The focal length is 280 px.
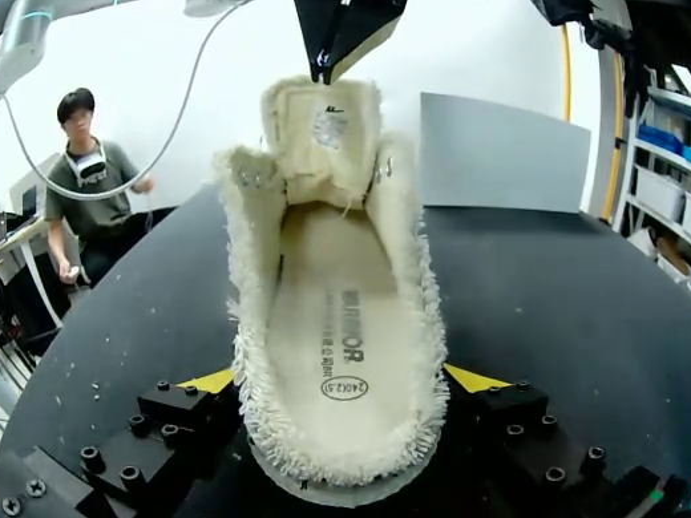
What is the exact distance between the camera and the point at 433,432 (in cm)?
7.0

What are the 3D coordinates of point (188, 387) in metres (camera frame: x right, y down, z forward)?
(-0.051, 0.040, 0.073)

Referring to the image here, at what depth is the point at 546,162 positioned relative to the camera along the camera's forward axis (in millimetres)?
300

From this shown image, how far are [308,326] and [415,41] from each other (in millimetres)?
1619

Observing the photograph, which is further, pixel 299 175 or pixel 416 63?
pixel 416 63

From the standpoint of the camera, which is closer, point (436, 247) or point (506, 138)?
point (436, 247)

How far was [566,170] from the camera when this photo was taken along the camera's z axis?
11.91 inches

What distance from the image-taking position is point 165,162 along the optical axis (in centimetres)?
129.1

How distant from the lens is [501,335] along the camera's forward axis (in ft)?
0.465

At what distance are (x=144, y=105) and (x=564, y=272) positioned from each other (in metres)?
1.825

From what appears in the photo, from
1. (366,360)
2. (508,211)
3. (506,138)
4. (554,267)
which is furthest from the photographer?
(508,211)

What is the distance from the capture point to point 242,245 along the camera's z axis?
0.106m

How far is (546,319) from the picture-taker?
0.484 ft

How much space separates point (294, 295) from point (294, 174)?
0.085 meters

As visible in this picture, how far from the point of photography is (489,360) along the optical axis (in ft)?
0.415

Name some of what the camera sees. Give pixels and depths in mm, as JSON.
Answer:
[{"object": "insole", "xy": [342, 330], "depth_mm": 119}, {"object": "tongue", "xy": [324, 130], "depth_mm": 166}]

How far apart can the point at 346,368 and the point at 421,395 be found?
0.114ft

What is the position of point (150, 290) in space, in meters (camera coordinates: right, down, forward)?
(-0.165, 0.024, 0.196)
